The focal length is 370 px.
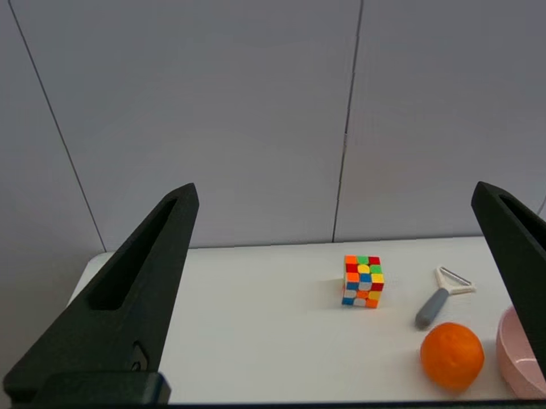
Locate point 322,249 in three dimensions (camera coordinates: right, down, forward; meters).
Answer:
(0.092, 0.082, 0.670)

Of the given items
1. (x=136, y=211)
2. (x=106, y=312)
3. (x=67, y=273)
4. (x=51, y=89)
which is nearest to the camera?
(x=106, y=312)

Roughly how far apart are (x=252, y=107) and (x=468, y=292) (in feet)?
1.485

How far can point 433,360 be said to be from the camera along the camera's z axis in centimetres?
43.0

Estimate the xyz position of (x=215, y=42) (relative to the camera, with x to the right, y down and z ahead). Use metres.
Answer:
(-0.069, -0.198, 0.460)

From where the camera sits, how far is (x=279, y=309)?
562mm

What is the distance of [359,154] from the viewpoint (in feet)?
1.850

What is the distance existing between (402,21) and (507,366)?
443 millimetres

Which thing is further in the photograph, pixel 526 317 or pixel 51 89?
pixel 51 89

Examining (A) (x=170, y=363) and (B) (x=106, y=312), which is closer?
(B) (x=106, y=312)

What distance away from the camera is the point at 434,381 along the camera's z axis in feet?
1.446

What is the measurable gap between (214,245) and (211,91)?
28.5cm

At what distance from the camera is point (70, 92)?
49.7cm

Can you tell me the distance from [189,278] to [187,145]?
22.0cm

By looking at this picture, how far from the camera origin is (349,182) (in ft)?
1.959

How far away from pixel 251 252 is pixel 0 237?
40.5cm

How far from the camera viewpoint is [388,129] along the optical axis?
1.763ft

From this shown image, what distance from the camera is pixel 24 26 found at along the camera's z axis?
1.477 feet

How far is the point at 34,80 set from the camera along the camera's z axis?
0.489 meters

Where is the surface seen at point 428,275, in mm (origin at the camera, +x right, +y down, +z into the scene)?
(268, 123, 605)

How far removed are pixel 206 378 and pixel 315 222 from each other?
0.303 m

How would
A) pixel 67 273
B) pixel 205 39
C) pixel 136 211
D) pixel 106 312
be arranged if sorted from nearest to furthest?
pixel 106 312 < pixel 205 39 < pixel 136 211 < pixel 67 273
